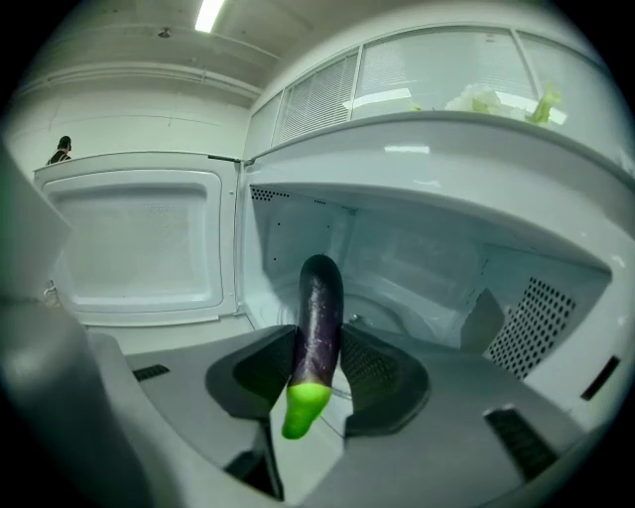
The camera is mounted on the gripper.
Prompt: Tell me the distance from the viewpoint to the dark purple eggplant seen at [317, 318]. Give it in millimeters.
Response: It's about 102 millimeters away.

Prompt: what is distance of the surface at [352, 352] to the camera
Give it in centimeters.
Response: Somewhere near 8.4 centimeters.

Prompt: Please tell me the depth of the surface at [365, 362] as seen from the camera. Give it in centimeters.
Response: Somewhere near 7.1 centimeters.

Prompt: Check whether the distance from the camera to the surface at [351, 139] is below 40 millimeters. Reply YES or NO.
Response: NO

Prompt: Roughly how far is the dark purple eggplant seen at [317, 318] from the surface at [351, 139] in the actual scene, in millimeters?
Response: The distance is about 114 millimeters.

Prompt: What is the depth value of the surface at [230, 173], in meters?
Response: The camera is 0.158 meters from the surface at [230, 173].

